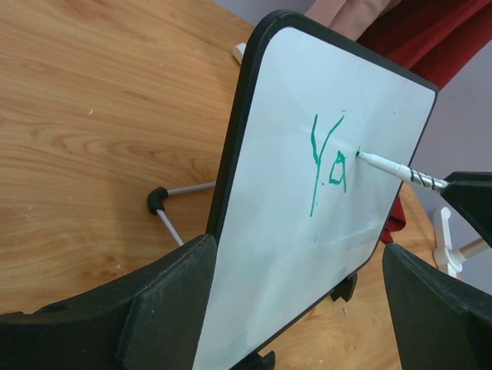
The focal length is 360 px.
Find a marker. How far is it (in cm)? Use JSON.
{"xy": [399, 170], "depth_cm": 24.3}
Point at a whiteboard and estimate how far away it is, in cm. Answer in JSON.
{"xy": [304, 211], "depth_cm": 22.0}
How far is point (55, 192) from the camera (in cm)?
23.6
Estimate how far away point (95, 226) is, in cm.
24.3
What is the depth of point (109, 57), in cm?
33.7
